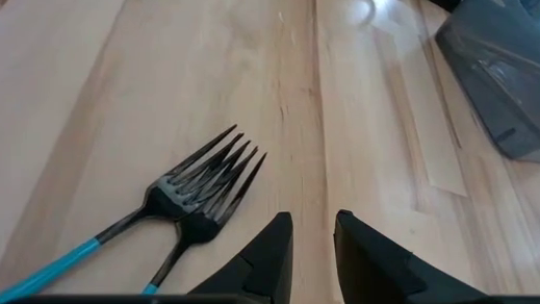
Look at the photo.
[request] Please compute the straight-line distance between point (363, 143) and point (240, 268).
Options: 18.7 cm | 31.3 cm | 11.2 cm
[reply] 18.7 cm
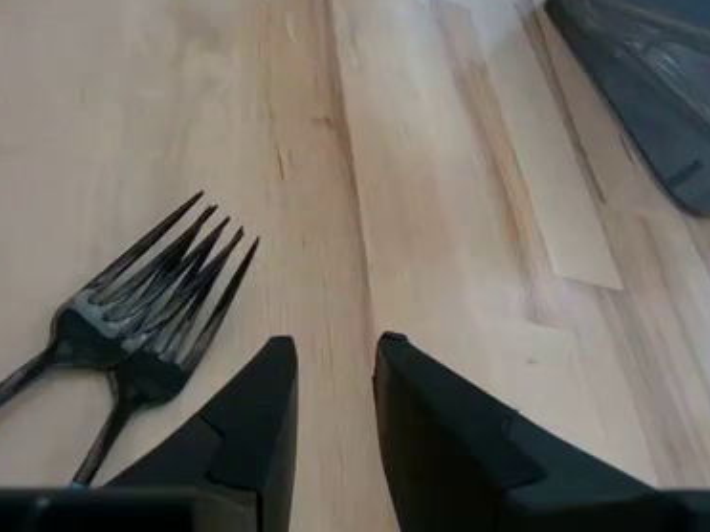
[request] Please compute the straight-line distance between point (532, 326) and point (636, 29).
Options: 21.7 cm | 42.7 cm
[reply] 21.7 cm
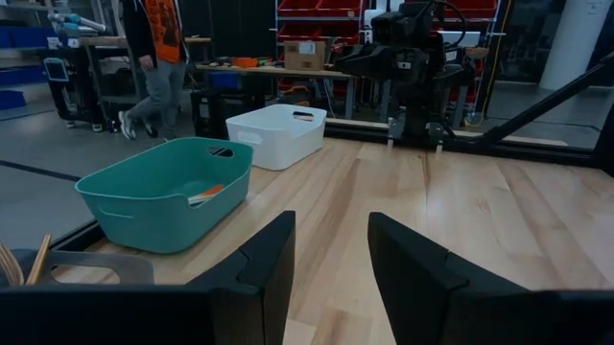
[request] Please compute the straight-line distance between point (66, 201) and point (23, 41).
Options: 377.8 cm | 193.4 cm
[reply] 377.8 cm
